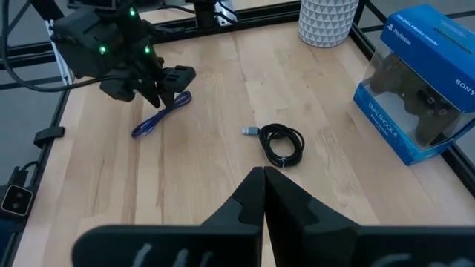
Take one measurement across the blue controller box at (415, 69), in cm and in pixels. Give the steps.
Physical size ≈ 19.1 cm
Edges: (383, 29), (466, 131)
Apparent size = √((466 − 383)² + (131 − 29)²) = 132 px
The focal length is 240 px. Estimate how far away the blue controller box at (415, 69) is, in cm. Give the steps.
Depth = focal length × physical size ÷ apparent size = 240 × 19.1 ÷ 132 = 34.7 cm
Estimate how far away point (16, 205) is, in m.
0.39
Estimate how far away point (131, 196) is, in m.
0.41
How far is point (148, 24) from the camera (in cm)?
62.7
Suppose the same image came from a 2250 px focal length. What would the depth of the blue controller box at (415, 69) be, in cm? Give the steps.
Depth = focal length × physical size ÷ apparent size = 2250 × 19.1 ÷ 132 = 325.6 cm
